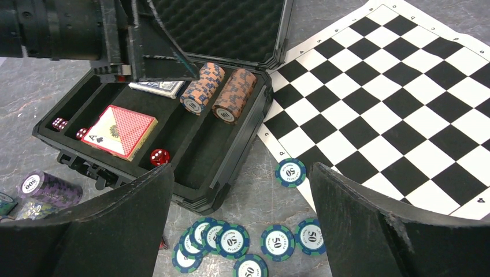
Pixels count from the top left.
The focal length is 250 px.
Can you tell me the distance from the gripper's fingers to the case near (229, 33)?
30 centimeters
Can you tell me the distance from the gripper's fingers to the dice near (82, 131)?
33 centimeters
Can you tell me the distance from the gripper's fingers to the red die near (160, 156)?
20 centimeters
